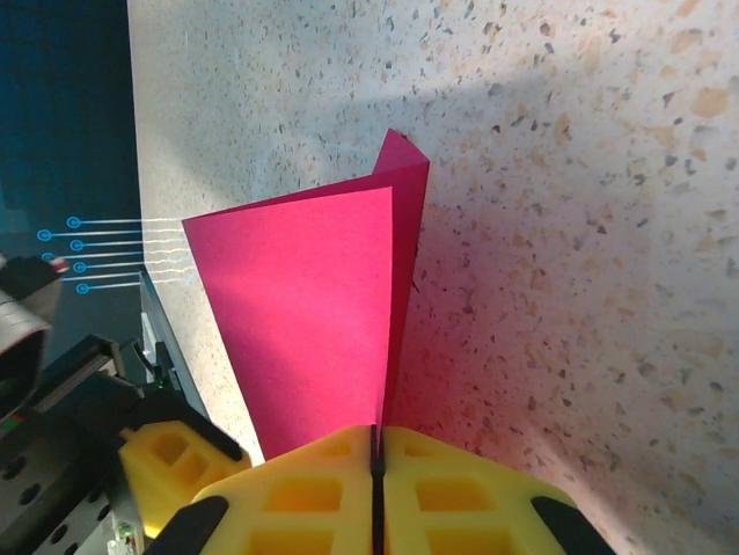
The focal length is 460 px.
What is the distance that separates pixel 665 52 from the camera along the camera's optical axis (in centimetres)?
6.9

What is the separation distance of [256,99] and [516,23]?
6.17 inches

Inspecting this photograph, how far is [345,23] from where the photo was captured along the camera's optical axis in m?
0.146

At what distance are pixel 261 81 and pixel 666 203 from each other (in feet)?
0.621

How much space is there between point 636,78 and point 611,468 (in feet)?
0.227

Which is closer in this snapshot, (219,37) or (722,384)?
(722,384)

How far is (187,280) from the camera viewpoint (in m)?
0.417

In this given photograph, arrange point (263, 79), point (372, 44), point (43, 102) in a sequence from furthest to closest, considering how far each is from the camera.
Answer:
1. point (43, 102)
2. point (263, 79)
3. point (372, 44)

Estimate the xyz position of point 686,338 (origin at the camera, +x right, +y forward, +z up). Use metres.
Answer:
(0.050, 0.071, -0.010)

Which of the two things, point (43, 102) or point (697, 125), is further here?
point (43, 102)

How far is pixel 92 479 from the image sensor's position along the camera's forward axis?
164mm

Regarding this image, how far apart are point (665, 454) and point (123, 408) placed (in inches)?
6.03

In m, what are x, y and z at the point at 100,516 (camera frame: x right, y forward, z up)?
(-0.104, 0.173, -0.092)

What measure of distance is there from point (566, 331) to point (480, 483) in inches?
1.46

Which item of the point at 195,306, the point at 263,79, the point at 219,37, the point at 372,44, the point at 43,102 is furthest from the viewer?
the point at 43,102

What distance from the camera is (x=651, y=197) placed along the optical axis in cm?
7.3

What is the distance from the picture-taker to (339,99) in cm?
15.3

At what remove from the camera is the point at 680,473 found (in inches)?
2.90

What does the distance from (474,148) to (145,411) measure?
13.5 centimetres

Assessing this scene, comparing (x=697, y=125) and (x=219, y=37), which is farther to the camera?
(x=219, y=37)

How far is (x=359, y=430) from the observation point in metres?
0.086

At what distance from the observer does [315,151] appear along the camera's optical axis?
0.172 metres

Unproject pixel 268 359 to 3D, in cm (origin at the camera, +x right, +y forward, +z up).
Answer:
(-3.2, 14.3, -2.6)
